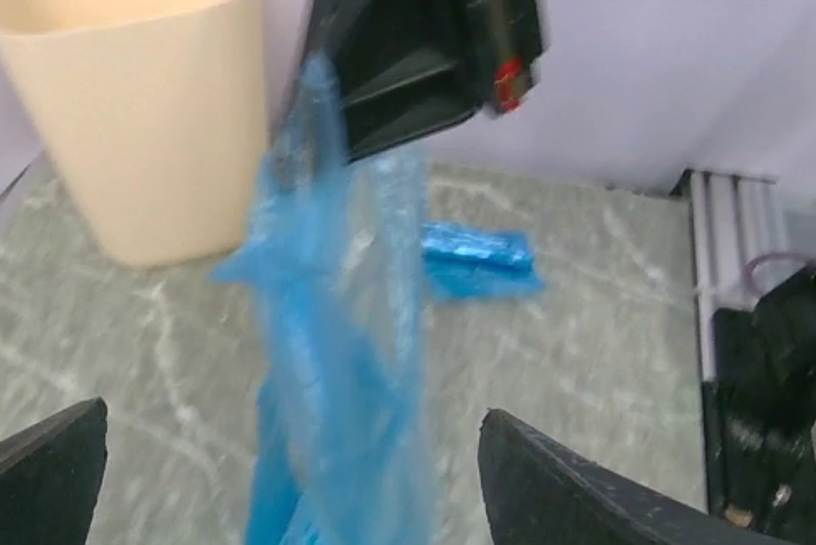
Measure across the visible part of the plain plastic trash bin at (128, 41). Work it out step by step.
Real size ≈ 18.4 cm
Edges: (23, 103), (263, 91)
Apparent size = √((263 - 23)² + (103 - 91)²) = 240 px
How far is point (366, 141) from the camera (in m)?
0.248
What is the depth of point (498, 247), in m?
0.648
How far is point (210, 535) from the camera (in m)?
0.514
